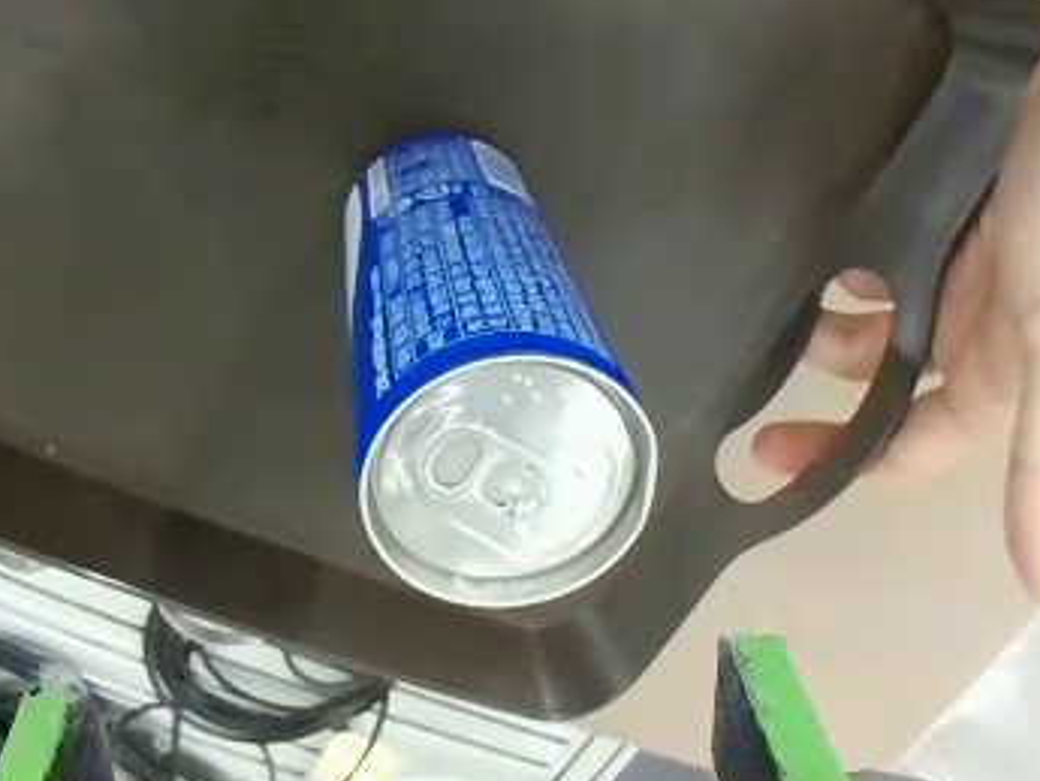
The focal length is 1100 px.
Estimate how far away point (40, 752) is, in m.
0.114
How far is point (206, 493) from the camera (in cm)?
33.1
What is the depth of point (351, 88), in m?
0.278
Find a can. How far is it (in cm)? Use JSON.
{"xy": [507, 444], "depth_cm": 18.1}
